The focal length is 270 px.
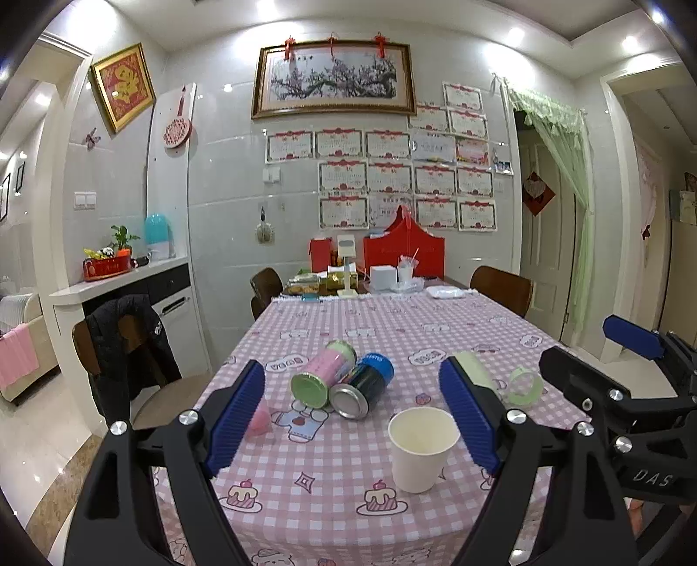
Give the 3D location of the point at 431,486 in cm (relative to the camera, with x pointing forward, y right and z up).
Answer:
(23.5, 9.2, -22.0)

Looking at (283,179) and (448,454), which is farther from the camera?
(283,179)

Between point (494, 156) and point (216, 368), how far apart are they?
7.595ft

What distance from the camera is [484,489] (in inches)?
8.55

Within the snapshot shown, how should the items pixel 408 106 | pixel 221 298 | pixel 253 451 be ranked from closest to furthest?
pixel 253 451 → pixel 408 106 → pixel 221 298

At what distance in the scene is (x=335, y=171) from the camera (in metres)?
1.38

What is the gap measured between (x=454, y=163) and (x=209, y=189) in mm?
1470

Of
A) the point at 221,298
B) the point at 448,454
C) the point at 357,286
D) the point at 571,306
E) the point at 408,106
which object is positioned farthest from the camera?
the point at 571,306

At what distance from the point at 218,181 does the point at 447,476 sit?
1668 mm

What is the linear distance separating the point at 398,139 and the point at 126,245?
1634mm

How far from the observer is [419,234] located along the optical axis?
1.28 metres

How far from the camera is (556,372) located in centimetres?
9.4

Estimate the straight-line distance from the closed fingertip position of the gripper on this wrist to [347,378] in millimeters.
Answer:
260

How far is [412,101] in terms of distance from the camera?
126.5 cm

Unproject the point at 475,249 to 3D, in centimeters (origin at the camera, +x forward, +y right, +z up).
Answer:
(152.3, 77.0, 26.1)

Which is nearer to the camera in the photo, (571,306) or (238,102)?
(238,102)

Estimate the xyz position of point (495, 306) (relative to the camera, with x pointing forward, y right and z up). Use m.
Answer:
(0.846, 0.509, -0.052)

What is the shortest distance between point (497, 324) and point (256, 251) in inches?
50.33

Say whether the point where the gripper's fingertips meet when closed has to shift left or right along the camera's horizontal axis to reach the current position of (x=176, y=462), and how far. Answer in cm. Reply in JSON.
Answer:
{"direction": "left", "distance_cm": 4.9}

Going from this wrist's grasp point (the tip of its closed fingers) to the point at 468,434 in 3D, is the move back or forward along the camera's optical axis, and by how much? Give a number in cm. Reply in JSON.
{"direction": "back", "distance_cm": 4.8}

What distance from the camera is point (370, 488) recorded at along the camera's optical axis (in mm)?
245

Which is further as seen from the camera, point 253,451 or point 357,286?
point 357,286

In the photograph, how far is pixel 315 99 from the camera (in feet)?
4.12

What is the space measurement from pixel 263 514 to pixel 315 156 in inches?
59.95

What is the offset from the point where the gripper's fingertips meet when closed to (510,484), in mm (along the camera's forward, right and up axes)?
(-84, 42, -15)

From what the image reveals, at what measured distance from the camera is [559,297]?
190.2 cm

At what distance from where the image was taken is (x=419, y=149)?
1.36m
